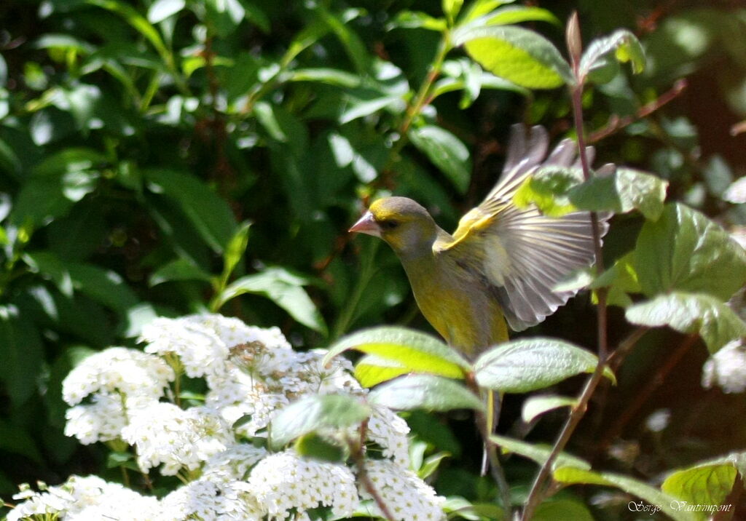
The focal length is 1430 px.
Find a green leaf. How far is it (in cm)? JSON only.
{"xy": [405, 350], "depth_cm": 72.5}
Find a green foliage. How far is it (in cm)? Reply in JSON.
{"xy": [532, 364], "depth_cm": 73.3}
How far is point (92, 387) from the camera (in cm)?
94.2
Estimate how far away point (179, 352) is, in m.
0.927
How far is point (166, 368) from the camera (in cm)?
95.9
